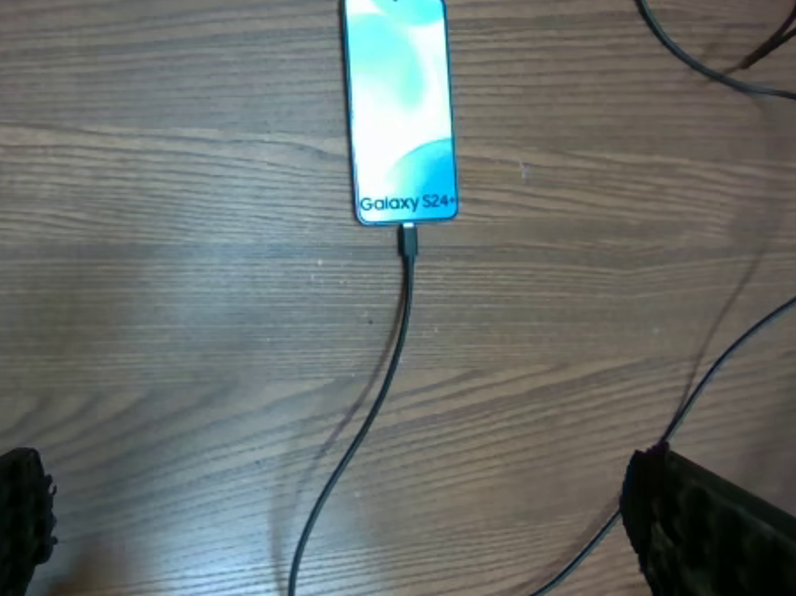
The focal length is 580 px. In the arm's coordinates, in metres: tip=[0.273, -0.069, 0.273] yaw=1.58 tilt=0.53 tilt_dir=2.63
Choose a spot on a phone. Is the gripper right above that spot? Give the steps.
Phone: pixel (397, 30)
Spot straight below the gripper: (197, 331)
Gap right in the image ≈ 0.129 m
Gap up in the image ≈ 0.204 m
Image right, in the arm's axes = (cos(yaw), sin(yaw)) = (cos(1.58), sin(1.58)) = (-0.009, 1.000)
Image up, in the arm's axes = (-sin(yaw), cos(yaw)) = (-1.000, -0.009)
Move = gap right · image right + gap up · image up = 0.129 · (-0.009, 1.000) + 0.204 · (-1.000, -0.009) = (-0.205, 0.127) m
New position = tip + move = (0.273, -0.069) + (-0.205, 0.127) = (0.068, 0.058) m
Distance to move = √((-0.205)² + 0.127²) = 0.241 m
Lined up (within 0.02 m)? 0.241 ≥ 0.02, so no
